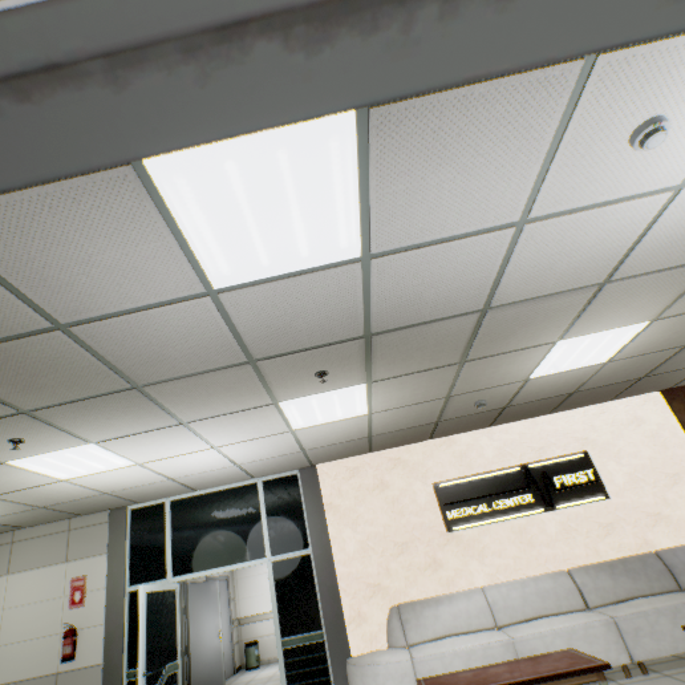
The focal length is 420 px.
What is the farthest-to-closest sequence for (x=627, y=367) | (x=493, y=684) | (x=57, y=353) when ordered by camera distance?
(x=627, y=367), (x=493, y=684), (x=57, y=353)

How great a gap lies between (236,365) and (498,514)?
4.99 metres

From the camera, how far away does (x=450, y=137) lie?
2096mm

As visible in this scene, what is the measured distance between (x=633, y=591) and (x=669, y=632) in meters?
0.73

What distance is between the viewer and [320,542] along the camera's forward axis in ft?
21.2

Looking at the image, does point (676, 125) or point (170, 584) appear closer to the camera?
point (676, 125)

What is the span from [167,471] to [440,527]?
4.12 metres

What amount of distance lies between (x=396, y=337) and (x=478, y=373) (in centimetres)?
164

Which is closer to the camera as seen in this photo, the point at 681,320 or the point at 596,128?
the point at 596,128

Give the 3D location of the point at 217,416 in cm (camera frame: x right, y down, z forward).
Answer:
(-135, 79, 443)

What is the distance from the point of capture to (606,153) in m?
2.42

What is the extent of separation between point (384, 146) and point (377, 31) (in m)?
1.66

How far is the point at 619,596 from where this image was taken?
5.72m

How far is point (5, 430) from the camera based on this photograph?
3.67m

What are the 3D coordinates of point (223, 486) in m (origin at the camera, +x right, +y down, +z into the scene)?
(-2.03, 2.45, 7.01)

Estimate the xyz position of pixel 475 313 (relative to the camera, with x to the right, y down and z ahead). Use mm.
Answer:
(1112, -235, 3674)

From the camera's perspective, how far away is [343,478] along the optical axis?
22.7ft

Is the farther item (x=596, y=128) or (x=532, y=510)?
(x=532, y=510)

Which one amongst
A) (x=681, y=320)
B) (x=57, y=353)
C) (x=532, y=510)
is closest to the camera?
(x=57, y=353)

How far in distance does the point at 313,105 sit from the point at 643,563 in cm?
758

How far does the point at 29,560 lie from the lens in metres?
6.59

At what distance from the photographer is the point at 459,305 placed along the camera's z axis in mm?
3502

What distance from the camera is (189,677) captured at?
764 cm
